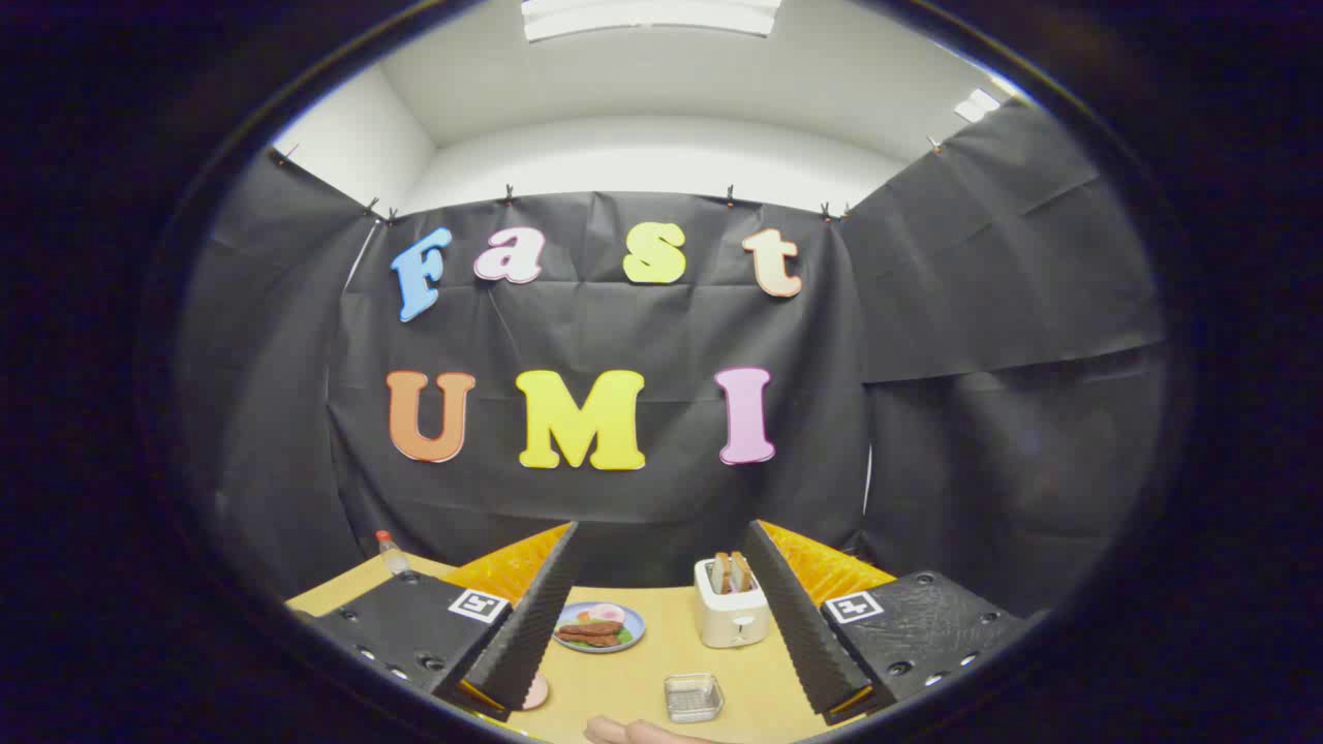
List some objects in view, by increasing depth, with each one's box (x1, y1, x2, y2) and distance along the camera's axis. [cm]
- bread slice: [710, 552, 731, 594], 51.3 cm
- yellow letter: [386, 371, 475, 463], 77.2 cm
- blue letter: [391, 227, 452, 321], 83.3 cm
- yellow letter: [515, 370, 645, 470], 87.1 cm
- pink letter: [473, 227, 545, 284], 88.1 cm
- black curtain: [330, 193, 867, 586], 88.3 cm
- pink letter: [714, 368, 775, 465], 89.6 cm
- yellow letter: [623, 222, 686, 283], 94.9 cm
- orange letter: [742, 228, 802, 298], 99.0 cm

